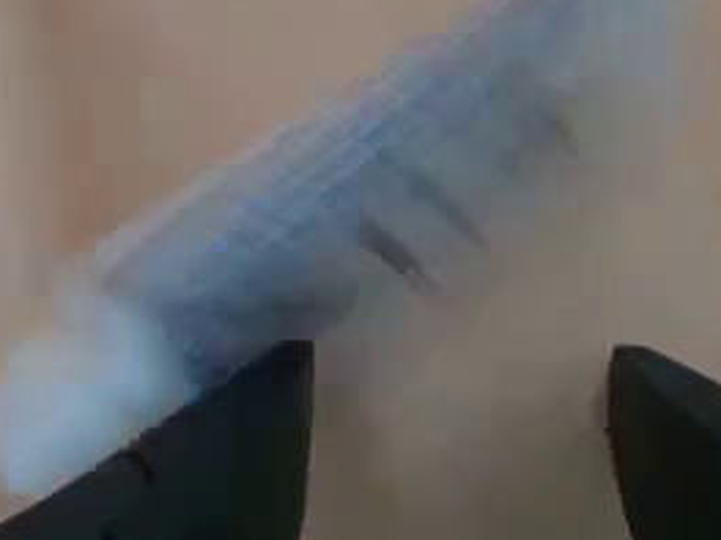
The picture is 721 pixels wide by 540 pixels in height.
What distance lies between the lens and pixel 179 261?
12.3 cm

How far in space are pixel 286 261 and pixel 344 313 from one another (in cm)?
1.1

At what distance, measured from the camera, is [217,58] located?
13.0cm

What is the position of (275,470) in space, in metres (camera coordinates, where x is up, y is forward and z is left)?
(-0.018, 0.084, 0.008)

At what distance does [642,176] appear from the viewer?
0.374 feet

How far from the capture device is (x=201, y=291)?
0.396 ft

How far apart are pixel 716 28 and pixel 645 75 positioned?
0.038ft

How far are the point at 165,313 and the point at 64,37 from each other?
0.159 ft

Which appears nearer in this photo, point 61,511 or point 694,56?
point 61,511

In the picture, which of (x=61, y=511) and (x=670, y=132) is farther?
(x=670, y=132)

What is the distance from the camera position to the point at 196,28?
132 millimetres

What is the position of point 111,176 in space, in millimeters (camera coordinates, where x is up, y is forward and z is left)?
(14, 129, 36)

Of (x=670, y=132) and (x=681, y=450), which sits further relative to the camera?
(x=670, y=132)

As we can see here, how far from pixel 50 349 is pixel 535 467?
6.7cm

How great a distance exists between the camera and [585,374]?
0.359 ft

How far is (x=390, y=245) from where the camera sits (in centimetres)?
11.8

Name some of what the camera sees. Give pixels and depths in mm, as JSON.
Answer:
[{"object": "white toothpaste tube", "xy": [349, 206], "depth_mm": 120}]

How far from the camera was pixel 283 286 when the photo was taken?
0.12m
